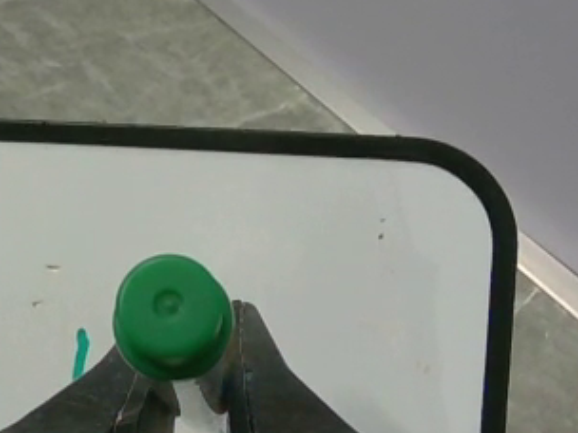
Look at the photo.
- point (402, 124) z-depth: 48.3 cm
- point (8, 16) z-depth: 55.7 cm
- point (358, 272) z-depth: 18.6 cm
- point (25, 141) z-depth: 19.2 cm
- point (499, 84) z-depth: 40.5 cm
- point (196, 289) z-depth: 9.4 cm
